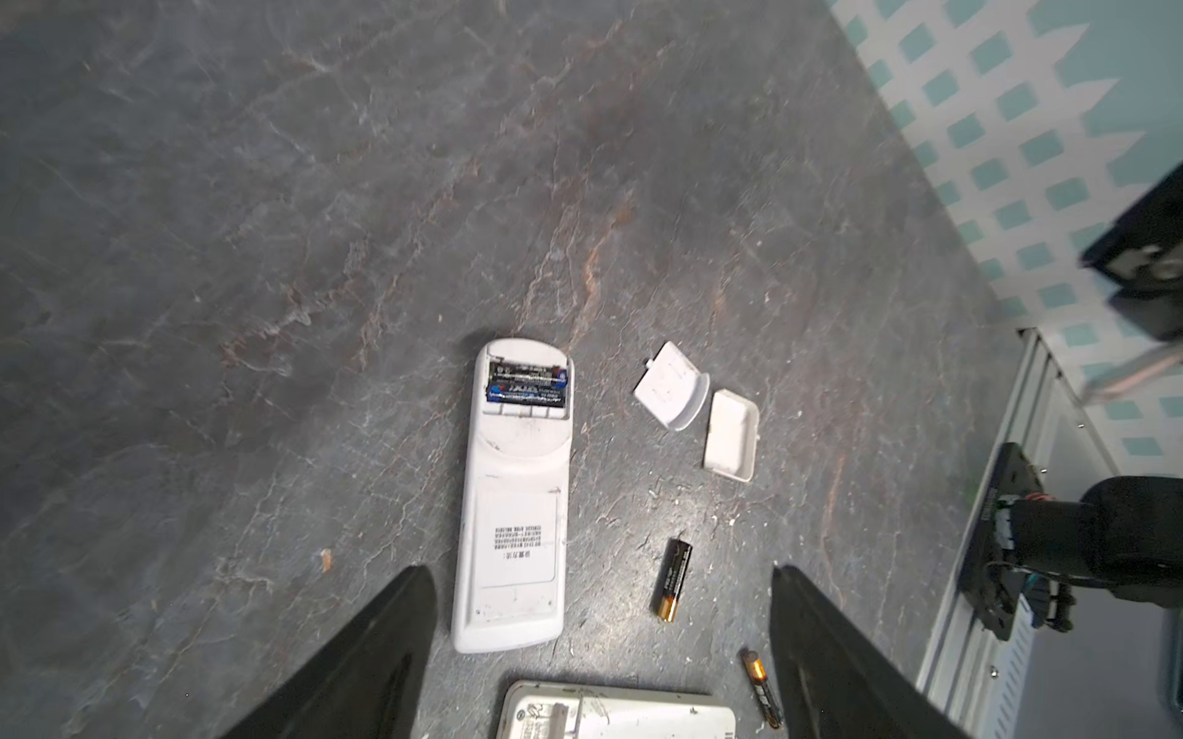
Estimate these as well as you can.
For the white remote, the width is 55 millimetres.
The straight-line distance between the white remote located at (511, 563) and the battery located at (679, 558) is 109 millimetres.
